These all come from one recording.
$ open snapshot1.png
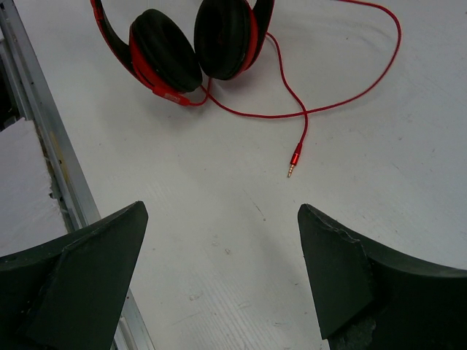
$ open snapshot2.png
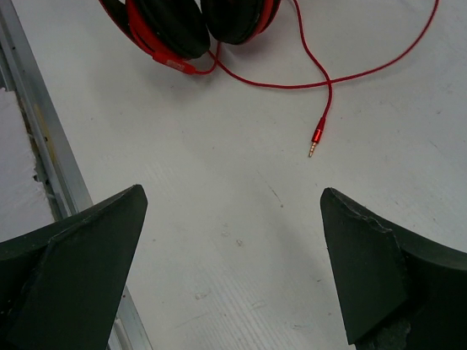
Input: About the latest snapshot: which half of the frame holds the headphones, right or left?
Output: left
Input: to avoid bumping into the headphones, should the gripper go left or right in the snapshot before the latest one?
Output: right
